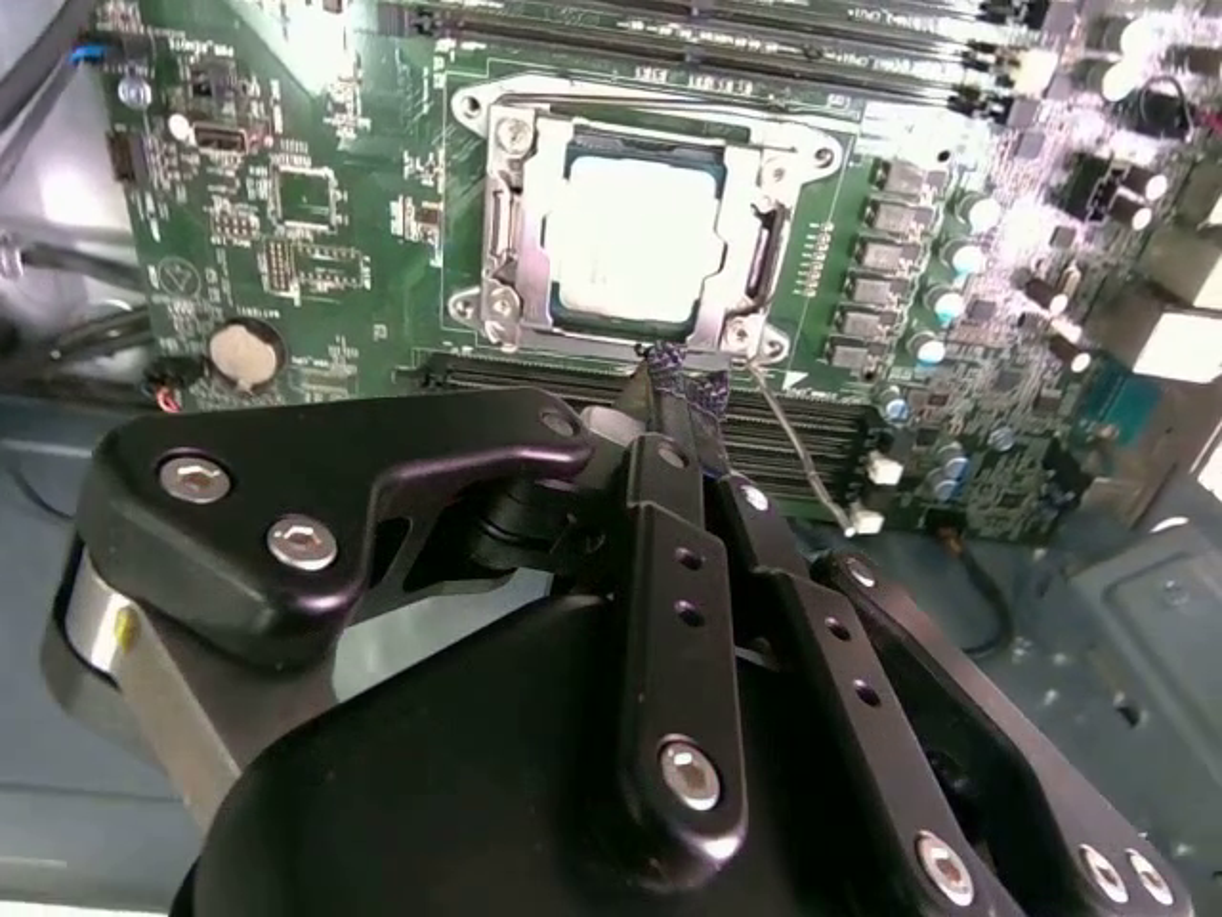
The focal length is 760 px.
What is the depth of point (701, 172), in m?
0.196
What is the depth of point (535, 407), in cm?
11.3
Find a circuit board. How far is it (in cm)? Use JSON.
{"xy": [392, 199], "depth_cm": 20.9}
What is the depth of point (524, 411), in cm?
11.0
